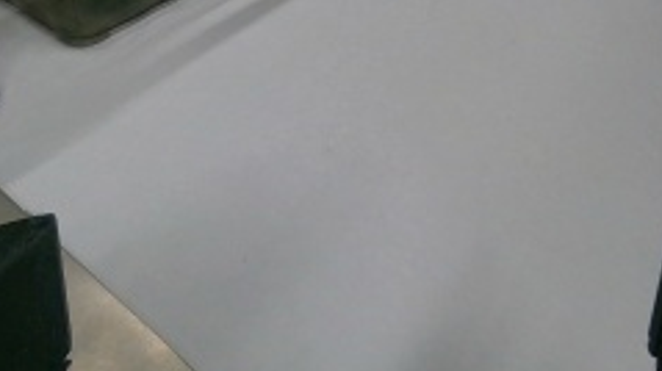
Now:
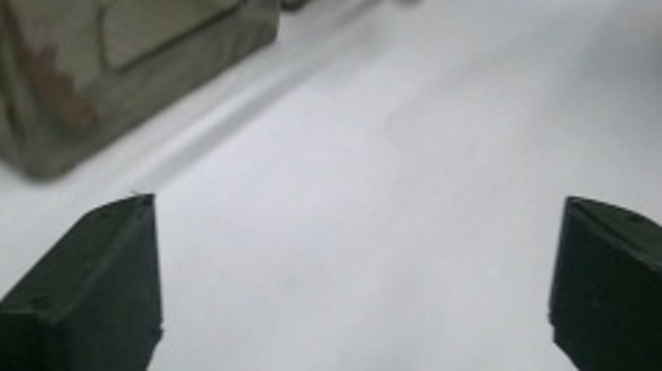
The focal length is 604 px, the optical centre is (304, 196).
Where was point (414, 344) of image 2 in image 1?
[450, 215]
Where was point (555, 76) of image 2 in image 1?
out of view
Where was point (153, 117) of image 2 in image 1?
out of view
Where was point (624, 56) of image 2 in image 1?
out of view
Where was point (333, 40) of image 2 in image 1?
out of view
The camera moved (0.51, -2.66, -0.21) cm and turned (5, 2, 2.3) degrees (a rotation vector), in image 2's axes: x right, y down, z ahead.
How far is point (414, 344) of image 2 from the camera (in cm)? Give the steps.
Same point in image 1: (450, 215)
Lens distortion: small
Without the rotation = (450, 215) rotated by (-5, -2, -2.3) degrees = (430, 262)
Parallax in y = 262 - 344 = -82 px
Pixels from centre = 262 - 196 = 66 px
Depth = (focal length · move down - pixels from centre · move ahead) / parallax = (604 · (-2.66) - 66 · (-0.21)) / (-82) = (-1606.64 - (-13.86)) / (-82) = -1592.78 / (-82) = 19.4 cm
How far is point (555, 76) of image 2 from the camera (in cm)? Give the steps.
Same point in image 1: out of view, so can't triangulate
Depth ≈ 32.2 cm
